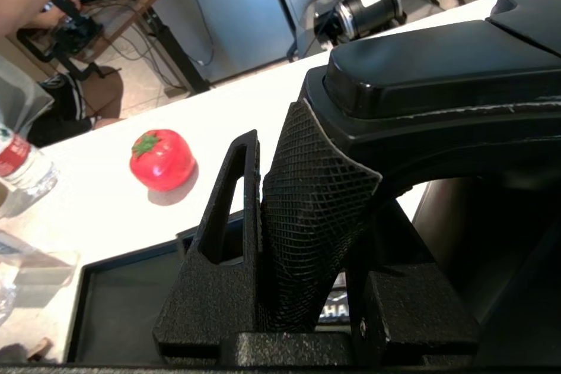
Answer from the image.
[INFO] the red tomato breadth: 7.8 cm
